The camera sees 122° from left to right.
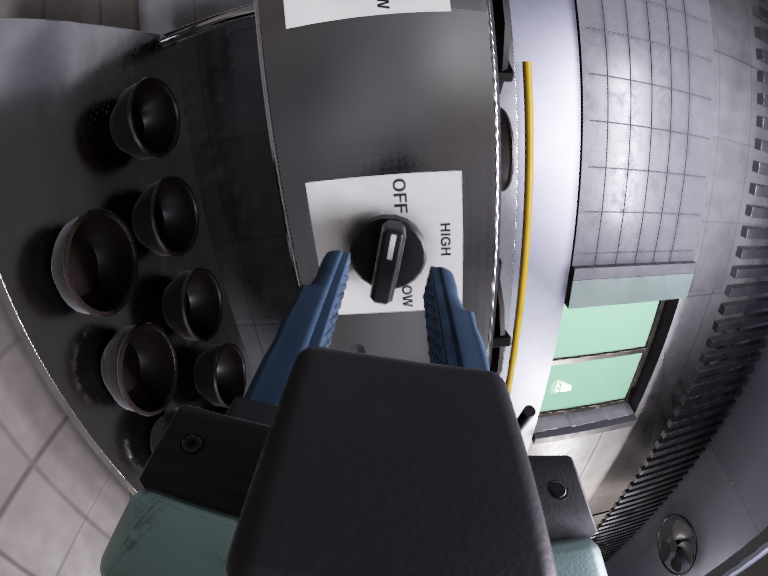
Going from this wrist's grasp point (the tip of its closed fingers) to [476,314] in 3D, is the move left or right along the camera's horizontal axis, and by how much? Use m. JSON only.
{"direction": "right", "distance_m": 0.056}

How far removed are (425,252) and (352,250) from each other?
0.128 feet

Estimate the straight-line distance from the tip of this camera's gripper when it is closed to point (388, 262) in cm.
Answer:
0.9

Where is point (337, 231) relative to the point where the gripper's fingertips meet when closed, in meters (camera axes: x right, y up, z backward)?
(-0.028, 0.026, -0.031)

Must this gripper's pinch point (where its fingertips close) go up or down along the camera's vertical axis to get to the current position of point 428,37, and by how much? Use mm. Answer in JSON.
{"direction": "up", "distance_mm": 118}

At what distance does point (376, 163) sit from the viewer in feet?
0.59

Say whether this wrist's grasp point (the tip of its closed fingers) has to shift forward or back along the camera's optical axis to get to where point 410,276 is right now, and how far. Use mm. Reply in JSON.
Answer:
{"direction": "forward", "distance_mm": 29}

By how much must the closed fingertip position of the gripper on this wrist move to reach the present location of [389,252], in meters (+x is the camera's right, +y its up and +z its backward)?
(0.001, 0.011, -0.003)

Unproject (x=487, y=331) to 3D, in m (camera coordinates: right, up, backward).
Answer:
(0.067, -0.028, -0.227)

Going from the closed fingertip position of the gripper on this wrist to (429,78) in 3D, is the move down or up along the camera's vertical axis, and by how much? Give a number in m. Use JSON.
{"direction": "up", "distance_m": 0.099}

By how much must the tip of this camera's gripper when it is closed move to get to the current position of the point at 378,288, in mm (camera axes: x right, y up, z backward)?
(-5, -6, -13)

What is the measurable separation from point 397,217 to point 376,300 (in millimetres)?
45

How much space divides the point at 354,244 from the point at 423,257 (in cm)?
3.8

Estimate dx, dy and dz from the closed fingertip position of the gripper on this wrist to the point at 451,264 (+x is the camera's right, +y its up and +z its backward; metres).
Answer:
(0.037, 0.007, -0.037)

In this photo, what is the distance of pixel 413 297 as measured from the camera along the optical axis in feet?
0.71

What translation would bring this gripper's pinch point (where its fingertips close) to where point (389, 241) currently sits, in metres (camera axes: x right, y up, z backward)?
(0.001, 0.016, -0.001)

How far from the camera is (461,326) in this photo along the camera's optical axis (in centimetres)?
12.1

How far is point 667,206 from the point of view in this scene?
2.832ft

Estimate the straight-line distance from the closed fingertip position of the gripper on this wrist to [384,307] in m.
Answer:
0.06

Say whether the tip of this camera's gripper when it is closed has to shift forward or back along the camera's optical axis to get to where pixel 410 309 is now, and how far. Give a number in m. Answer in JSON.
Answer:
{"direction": "forward", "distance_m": 0.052}
